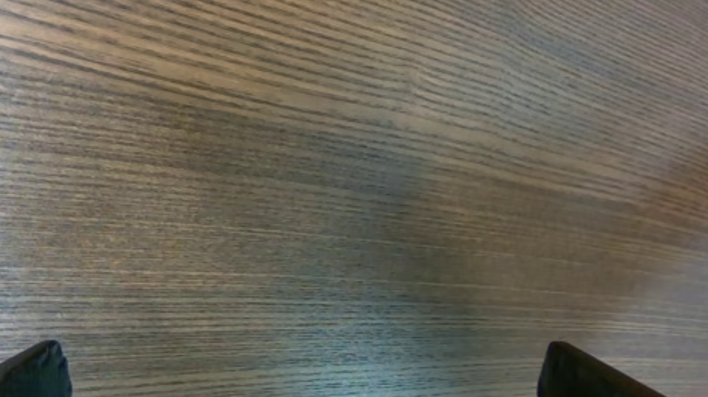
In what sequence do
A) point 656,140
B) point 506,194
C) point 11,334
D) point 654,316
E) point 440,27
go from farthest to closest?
point 654,316 → point 656,140 → point 506,194 → point 440,27 → point 11,334

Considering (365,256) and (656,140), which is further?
(656,140)

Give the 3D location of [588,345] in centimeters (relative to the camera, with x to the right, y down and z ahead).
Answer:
(11.6, 7.3, 25.6)

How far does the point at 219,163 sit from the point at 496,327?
5.63 inches

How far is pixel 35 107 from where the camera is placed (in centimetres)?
11.7

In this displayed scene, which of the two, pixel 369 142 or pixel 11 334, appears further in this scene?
pixel 369 142

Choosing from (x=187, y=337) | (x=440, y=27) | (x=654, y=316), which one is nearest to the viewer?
(x=187, y=337)

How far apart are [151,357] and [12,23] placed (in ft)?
0.330

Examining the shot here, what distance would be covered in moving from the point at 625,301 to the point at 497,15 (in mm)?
168

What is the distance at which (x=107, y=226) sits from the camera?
13.1 centimetres

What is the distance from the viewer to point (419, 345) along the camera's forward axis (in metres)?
0.199

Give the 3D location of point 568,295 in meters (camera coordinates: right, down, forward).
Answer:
(0.100, 0.046, 0.239)

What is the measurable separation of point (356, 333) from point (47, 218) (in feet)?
0.363

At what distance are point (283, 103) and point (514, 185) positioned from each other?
0.106 meters

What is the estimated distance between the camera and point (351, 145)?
165 millimetres

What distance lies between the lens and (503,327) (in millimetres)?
222

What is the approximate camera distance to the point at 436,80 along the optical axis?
0.176 meters

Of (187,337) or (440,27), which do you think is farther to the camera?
(440,27)

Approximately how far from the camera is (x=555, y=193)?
21.9 cm

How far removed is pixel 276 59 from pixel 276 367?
0.103 m

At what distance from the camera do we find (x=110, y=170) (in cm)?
12.9

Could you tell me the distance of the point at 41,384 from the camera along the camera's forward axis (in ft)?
0.267

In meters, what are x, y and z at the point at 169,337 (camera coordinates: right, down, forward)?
(-0.057, 0.043, 0.147)
